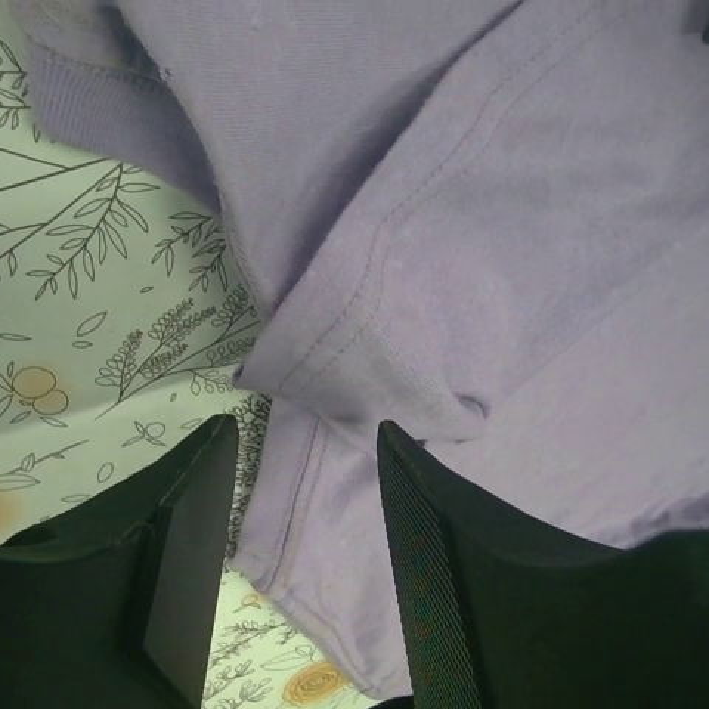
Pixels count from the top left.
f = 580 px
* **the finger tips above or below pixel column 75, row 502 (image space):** above
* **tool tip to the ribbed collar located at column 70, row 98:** 3.6 inches
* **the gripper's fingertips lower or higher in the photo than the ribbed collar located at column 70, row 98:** lower
